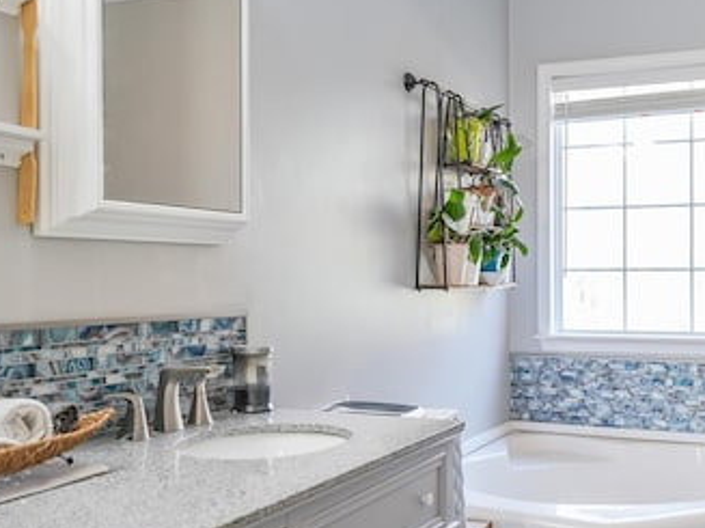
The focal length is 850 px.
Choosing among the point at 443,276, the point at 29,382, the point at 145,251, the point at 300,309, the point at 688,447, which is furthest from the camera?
the point at 688,447

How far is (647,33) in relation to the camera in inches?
145

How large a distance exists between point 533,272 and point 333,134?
172 centimetres

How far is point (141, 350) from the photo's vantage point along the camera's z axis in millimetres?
1736

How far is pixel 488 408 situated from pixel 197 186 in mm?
2187

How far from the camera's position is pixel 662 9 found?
3.66m

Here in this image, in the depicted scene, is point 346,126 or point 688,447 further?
point 688,447

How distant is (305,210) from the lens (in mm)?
2336

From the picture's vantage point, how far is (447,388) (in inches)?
126

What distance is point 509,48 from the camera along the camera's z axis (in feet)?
13.0

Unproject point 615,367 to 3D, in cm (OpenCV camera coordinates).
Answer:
(117, 46, 370)

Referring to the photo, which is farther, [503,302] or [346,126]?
[503,302]

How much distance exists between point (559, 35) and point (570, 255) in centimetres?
101

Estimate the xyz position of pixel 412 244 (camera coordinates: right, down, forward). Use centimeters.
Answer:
(21, -7, 294)

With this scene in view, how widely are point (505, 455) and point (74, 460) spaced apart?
94.7 inches

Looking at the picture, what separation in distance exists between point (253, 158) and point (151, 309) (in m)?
0.53

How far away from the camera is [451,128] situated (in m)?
3.20

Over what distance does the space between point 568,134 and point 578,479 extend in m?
1.56

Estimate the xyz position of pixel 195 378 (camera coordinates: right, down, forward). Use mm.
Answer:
(-318, 234, 1761)

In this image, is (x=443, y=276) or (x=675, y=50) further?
(x=675, y=50)

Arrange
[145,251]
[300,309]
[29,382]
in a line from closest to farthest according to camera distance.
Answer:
[29,382] → [145,251] → [300,309]

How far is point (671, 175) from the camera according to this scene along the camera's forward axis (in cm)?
369

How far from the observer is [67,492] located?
1.23 meters
